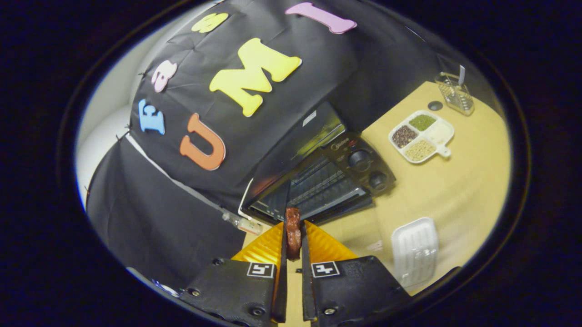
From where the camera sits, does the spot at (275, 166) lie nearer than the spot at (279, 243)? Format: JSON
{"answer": false}

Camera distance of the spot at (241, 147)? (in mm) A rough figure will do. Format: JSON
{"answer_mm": 658}

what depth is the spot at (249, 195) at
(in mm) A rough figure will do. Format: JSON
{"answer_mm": 351}

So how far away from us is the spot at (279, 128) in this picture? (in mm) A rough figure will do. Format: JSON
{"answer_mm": 597}

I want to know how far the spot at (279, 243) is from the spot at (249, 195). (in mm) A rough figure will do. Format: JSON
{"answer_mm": 274}

